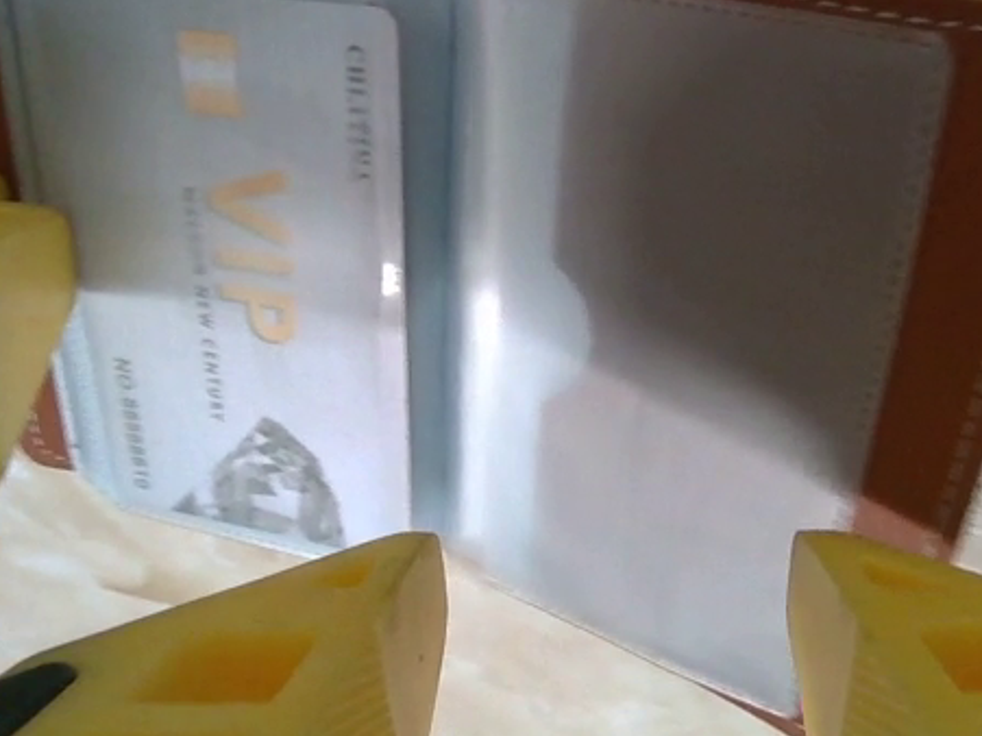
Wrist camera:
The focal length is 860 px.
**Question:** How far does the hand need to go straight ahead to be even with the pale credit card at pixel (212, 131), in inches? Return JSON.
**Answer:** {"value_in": 1.7}

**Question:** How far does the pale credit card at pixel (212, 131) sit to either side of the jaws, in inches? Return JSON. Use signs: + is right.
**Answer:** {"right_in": -2.2}

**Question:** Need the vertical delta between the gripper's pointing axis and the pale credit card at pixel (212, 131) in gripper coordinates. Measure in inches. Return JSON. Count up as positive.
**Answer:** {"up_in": 1.4}

